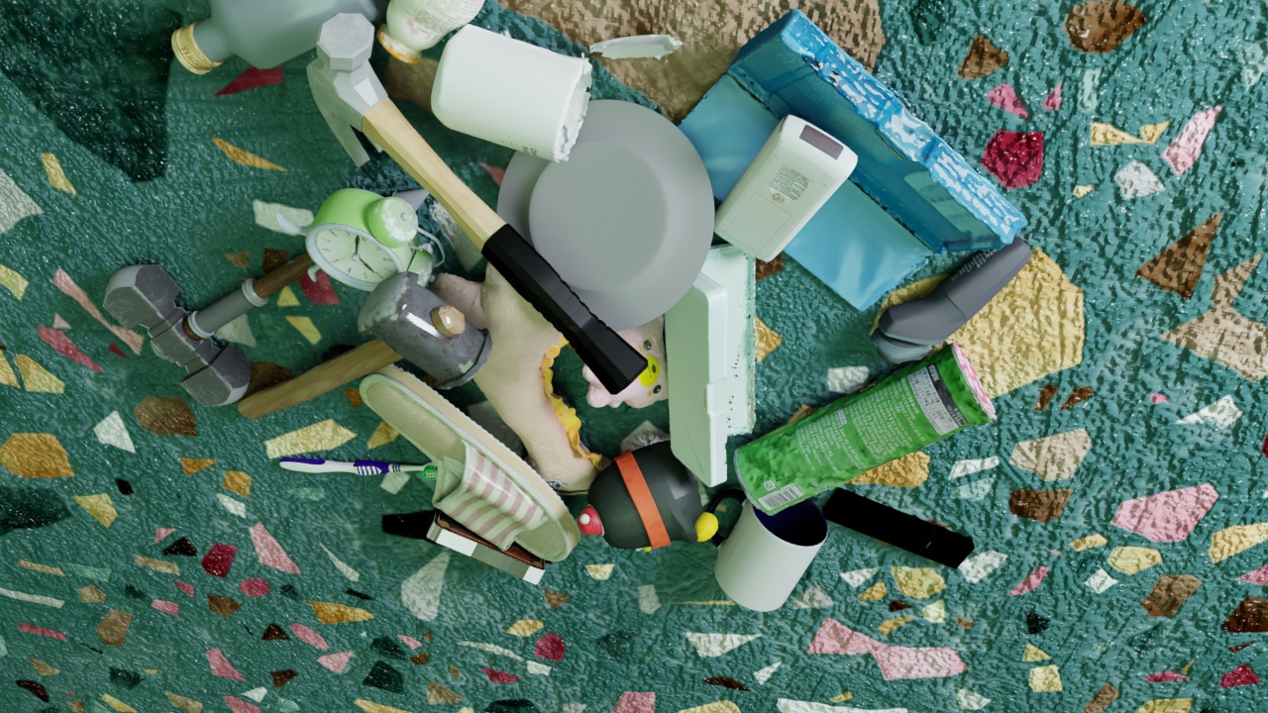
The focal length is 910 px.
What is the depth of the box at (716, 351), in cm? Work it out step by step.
Opposite edges: (714, 246), (713, 486)
True size ≈ 20.6 cm
Size in pixels = √((714 - 713)² + (486 - 246)²) = 240 px
Depth = focal length × true size / size in pixels = 910 × 20.6 / 240 = 78.1 cm
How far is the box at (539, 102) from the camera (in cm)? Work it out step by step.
Opposite edges: (450, 38), (676, 49)
True size ≈ 16.2 cm
Size in pixels = √((676 - 450)² + (49 - 38)²) = 226 px
Depth = focal length × true size / size in pixels = 910 × 16.2 / 226 = 65.2 cm
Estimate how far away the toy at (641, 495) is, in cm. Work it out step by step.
Opposite edges: (581, 511), (704, 511)
True size ≈ 11.6 cm
Size in pixels = 704 - 581 = 123 px
Depth = focal length × true size / size in pixels = 910 × 11.6 / 123 = 85.8 cm
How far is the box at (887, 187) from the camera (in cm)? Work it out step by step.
Opposite edges: (757, 33), (1002, 247)
True size ≈ 24.6 cm
Size in pixels = √((1002 - 757)² + (247 - 33)²) = 325 px
Depth = focal length × true size / size in pixels = 910 × 24.6 / 325 = 68.9 cm
